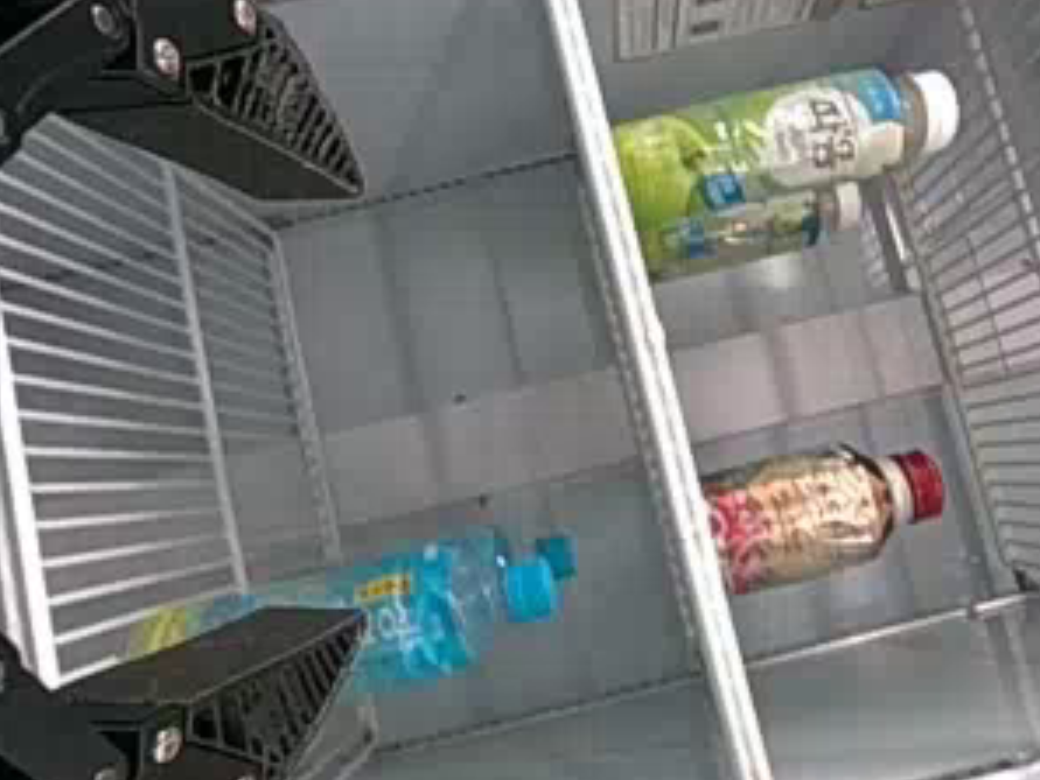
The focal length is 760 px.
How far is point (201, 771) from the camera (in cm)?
12.2
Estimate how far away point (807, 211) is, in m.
0.52
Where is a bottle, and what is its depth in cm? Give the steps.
Pixel: (807, 512)
Edge pixels: (815, 453), (841, 569)
Apparent size = √((841 − 815)² + (569 − 453)²) = 119 px
Real size ≈ 6.0 cm
Depth = focal length × real size / apparent size = 760 × 6.0 / 119 = 38.3 cm
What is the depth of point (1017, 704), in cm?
43.5
